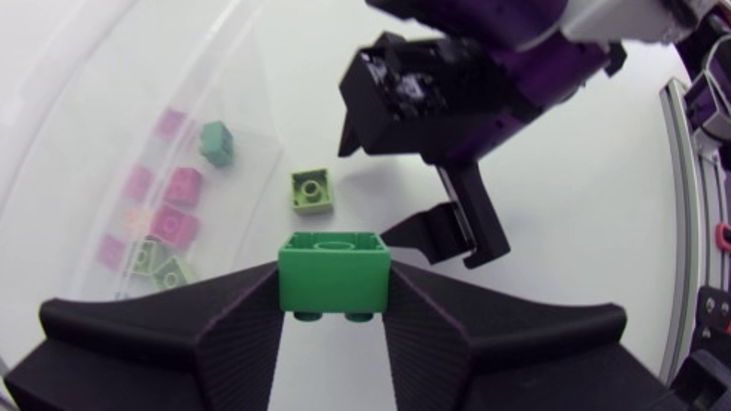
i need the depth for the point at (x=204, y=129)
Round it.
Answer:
16 cm
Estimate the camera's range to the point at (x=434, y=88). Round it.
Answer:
14 cm
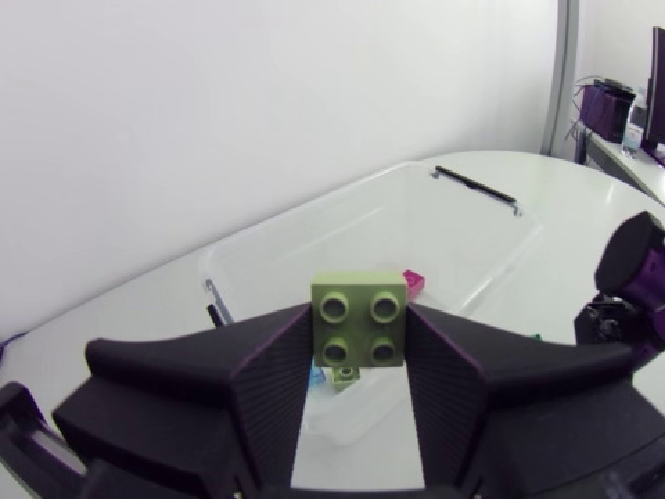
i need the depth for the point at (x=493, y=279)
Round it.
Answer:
21 cm
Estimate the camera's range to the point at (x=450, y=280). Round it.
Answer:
43 cm
